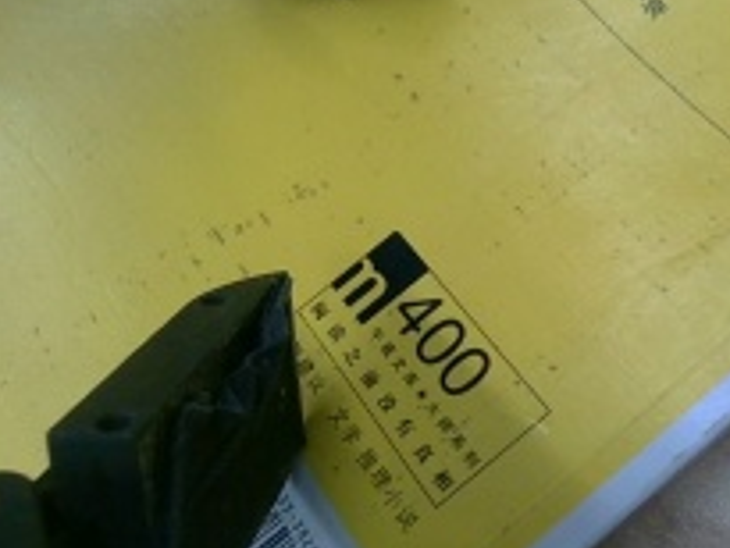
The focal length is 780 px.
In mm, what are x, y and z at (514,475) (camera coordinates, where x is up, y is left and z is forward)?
(-22, -16, 83)

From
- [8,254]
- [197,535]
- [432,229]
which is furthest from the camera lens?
[8,254]

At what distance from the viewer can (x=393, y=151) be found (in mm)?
103

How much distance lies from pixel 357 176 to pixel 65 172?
48 millimetres

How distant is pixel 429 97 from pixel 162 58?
0.146ft

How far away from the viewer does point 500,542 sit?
8.0 centimetres

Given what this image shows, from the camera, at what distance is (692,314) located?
0.267 ft

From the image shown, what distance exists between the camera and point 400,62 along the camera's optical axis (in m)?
0.107

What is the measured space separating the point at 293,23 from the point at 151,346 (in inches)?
2.30

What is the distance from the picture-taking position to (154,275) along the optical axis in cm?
11.2

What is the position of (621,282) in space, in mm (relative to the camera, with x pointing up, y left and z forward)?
(-1, -30, 86)

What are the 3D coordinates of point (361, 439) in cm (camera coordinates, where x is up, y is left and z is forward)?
(-1.9, 0.0, 9.1)

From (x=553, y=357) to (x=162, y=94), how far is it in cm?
7.2

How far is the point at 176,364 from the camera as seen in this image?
7.2 cm

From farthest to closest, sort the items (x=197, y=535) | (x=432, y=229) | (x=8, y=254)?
(x=8, y=254) > (x=432, y=229) > (x=197, y=535)

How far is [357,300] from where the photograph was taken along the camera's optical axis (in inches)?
3.85

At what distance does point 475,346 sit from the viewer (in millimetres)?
90

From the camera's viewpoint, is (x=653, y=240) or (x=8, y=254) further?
(x=8, y=254)

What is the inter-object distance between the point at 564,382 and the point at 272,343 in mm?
32

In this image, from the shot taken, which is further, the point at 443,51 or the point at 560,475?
the point at 443,51

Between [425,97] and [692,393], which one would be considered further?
[425,97]

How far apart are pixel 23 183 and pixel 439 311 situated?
0.236ft

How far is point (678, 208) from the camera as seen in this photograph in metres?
0.087
